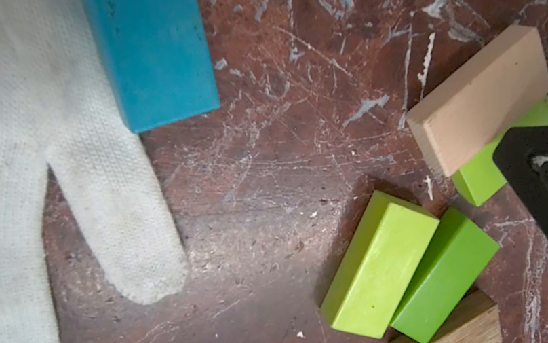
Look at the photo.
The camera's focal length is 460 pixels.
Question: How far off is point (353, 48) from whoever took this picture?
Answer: That's 17.6 cm.

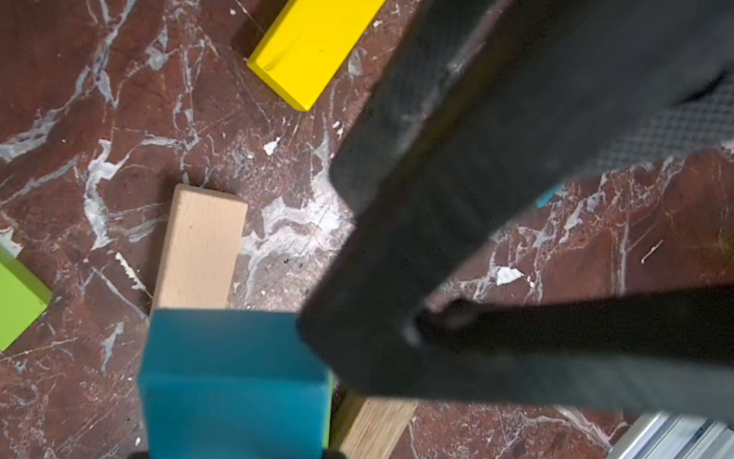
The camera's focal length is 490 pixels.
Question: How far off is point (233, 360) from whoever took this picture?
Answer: That's 7.4 cm.

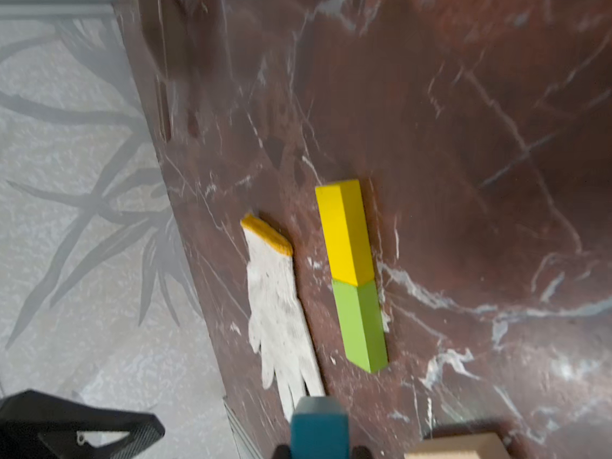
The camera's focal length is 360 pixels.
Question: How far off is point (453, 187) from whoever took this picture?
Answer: That's 13.7 cm.

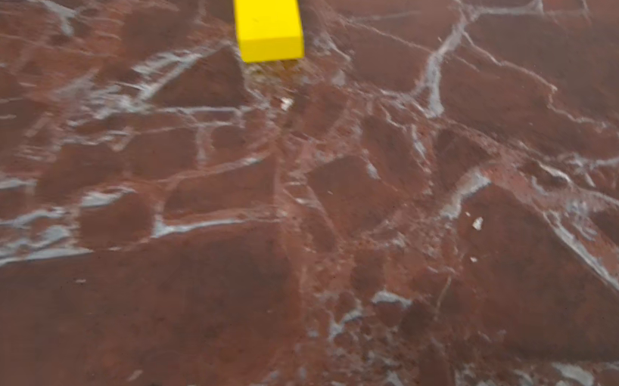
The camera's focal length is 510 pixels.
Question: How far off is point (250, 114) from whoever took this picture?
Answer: That's 24.3 cm.

